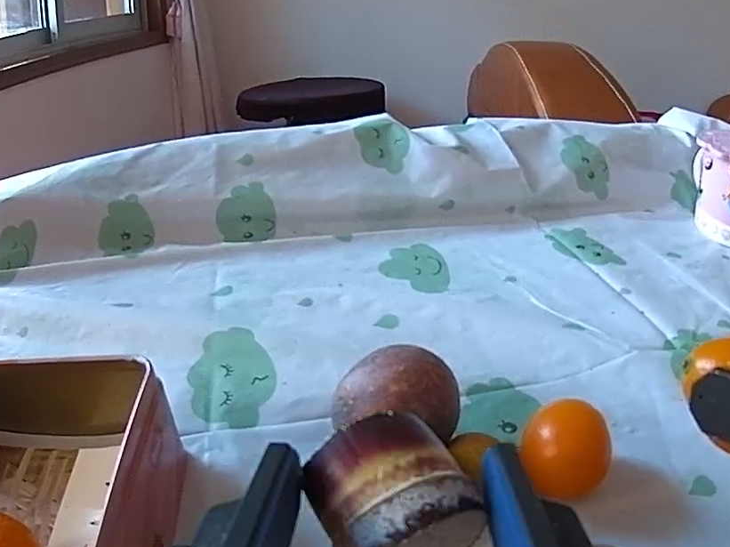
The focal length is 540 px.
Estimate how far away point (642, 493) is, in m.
0.19
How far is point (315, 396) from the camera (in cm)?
23.9
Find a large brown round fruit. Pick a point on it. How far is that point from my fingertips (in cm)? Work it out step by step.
Where the fingertips would meet: at (389, 462), depth: about 13.1 cm
Large brown round fruit: at (413, 380), depth: about 18.4 cm
Ahead = object depth - fingertip depth = 18.4 - 13.1 = 5.3 cm
Right of the fingertips: about 0.8 cm
Down from the fingertips: about -1.5 cm
Straight-line distance = sqrt(ahead^2 + right^2 + down^2) = sqrt(5.3^2 + 0.8^2 + (-1.5)^2) = 5.6 cm
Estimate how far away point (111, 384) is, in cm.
19.3
